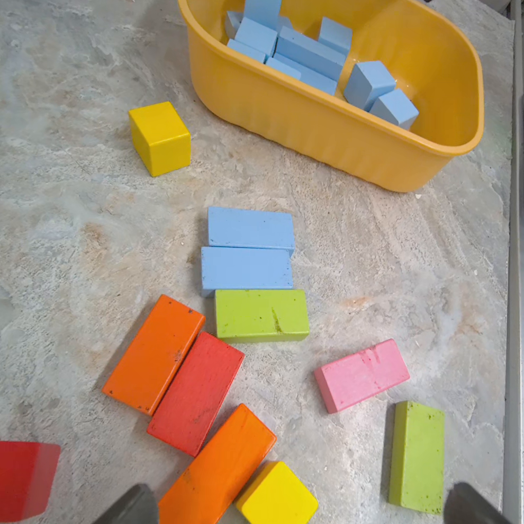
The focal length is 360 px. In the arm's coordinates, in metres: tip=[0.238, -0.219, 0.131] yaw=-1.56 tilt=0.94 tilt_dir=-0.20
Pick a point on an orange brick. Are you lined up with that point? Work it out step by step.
Orange brick: pixel (211, 482)
Spot straight below the gripper: (253, 481)
Gap right in the picture: about -0.020 m
Gap up in the picture: about -0.001 m
Picture right, in the arm's axes = (cos(yaw), sin(yaw)) = (cos(-1.56), sin(-1.56)) = (0.011, -1.000)
Picture up, in the arm's axes = (-sin(yaw), cos(yaw)) = (1.000, 0.011)
Move = gap right * picture right + gap up * picture up = -0.020 * (0.011, -1.000) + (-0.001) * (1.000, 0.011) = (-0.001, 0.020) m
Target = tip + move = (0.238, -0.219) + (-0.001, 0.020) = (0.237, -0.199) m
Length of the move = sqrt((-0.001)^2 + 0.020^2) = 0.02002 m
Lined up (within 0.02 m)? 0.02002 >= 0.02, so no
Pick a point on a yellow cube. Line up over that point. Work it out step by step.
Yellow cube: pixel (277, 508)
Spot straight below the gripper: (253, 481)
Gap right in the picture: about 0.012 m
Gap up in the picture: about -0.011 m
Picture right, in the arm's axes = (cos(yaw), sin(yaw)) = (cos(-1.56), sin(-1.56)) = (0.011, -1.000)
Picture up, in the arm's axes = (-sin(yaw), cos(yaw)) = (1.000, 0.011)
Move = gap right * picture right + gap up * picture up = 0.012 * (0.011, -1.000) + (-0.011) * (1.000, 0.011) = (-0.011, -0.012) m
Target = tip + move = (0.238, -0.219) + (-0.011, -0.012) = (0.227, -0.231) m
Length of the move = sqrt((-0.011)^2 + (-0.012)^2) = 0.016 m
Lined up already (within 0.02 m)? 0.016 < 0.02, so yes
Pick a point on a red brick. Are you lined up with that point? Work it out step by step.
Red brick: pixel (198, 395)
Spot straight below the gripper: (253, 481)
Gap right in the picture: about -0.032 m
Gap up in the picture: about 0.039 m
Picture right, in the arm's axes = (cos(yaw), sin(yaw)) = (cos(-1.56), sin(-1.56)) = (0.011, -1.000)
Picture up, in the arm's axes = (-sin(yaw), cos(yaw)) = (1.000, 0.011)
Move = gap right * picture right + gap up * picture up = -0.032 * (0.011, -1.000) + 0.039 * (1.000, 0.011) = (0.039, 0.032) m
Target = tip + move = (0.238, -0.219) + (0.039, 0.032) = (0.277, -0.187) m
Length of the move = sqrt(0.039^2 + 0.032^2) = 0.050 m
Lined up (within 0.02 m)? 0.050 >= 0.02, so no
